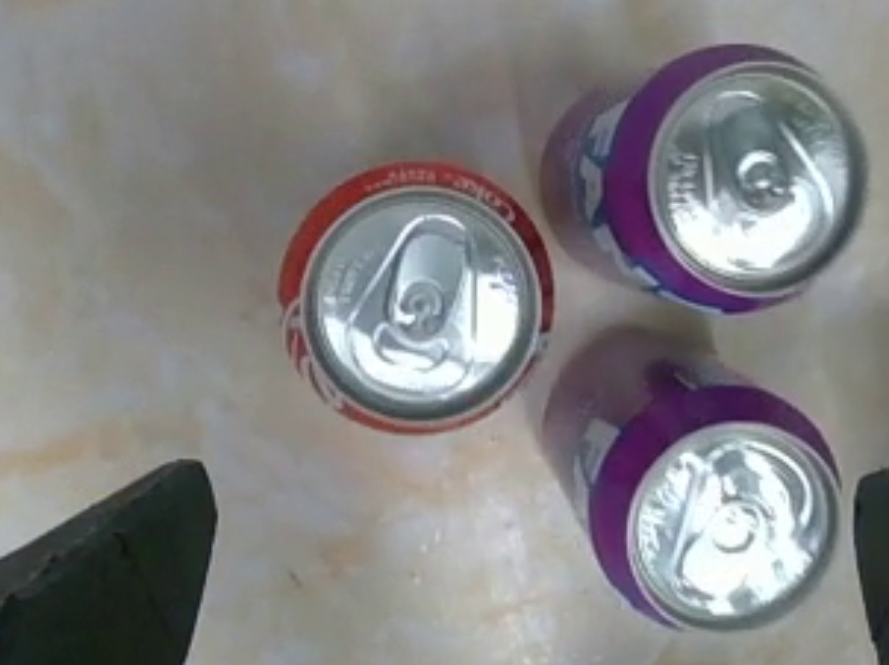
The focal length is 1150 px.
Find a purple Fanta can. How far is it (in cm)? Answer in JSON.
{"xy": [710, 186], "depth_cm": 26.4}
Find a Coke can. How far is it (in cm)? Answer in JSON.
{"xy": [416, 269], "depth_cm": 25.6}
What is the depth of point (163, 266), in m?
0.359
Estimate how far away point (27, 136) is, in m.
0.348
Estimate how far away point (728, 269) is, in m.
0.269
